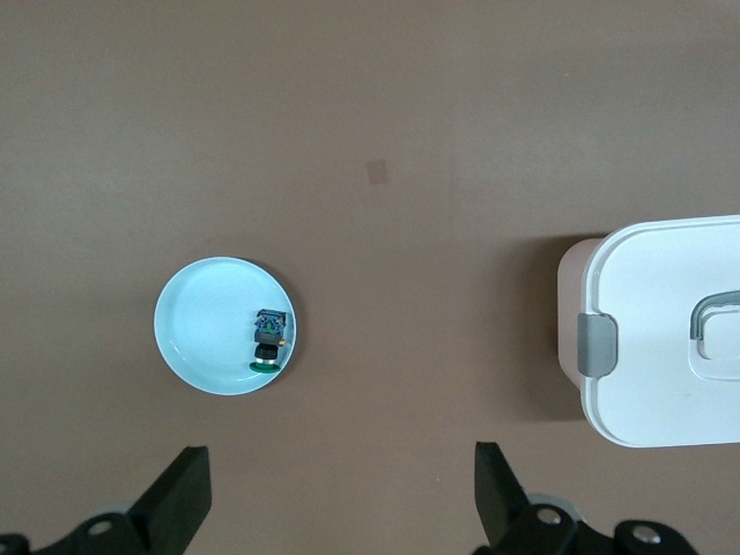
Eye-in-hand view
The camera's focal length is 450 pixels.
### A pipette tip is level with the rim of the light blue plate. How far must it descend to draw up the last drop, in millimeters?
16 mm

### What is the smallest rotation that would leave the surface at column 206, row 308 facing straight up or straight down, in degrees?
0 degrees

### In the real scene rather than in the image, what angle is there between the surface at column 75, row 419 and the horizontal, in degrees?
0 degrees

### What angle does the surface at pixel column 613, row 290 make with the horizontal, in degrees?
1 degree

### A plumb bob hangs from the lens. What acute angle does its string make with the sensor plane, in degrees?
83 degrees

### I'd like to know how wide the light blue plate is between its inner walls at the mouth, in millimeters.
167 mm

